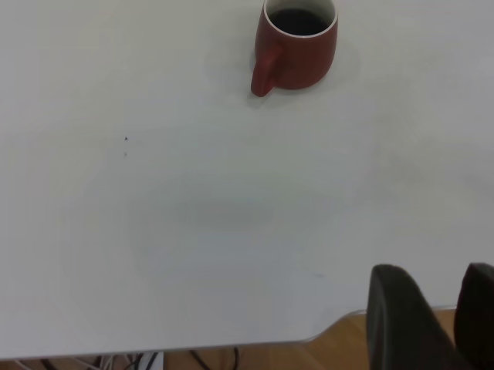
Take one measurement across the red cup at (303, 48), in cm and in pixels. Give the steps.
True size ≈ 9.1 cm
Edge pixels: (255, 48), (335, 48)
Apparent size = 335 - 255 = 80 px
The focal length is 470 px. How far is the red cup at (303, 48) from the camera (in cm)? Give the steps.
Depth = focal length · true size / apparent size = 470 · 9.1 / 80 = 53.5 cm
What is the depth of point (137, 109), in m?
0.557
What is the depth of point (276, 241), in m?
0.489
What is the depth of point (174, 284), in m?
0.469
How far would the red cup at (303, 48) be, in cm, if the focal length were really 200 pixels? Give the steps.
Depth = focal length · true size / apparent size = 200 · 9.1 / 80 = 22.8 cm
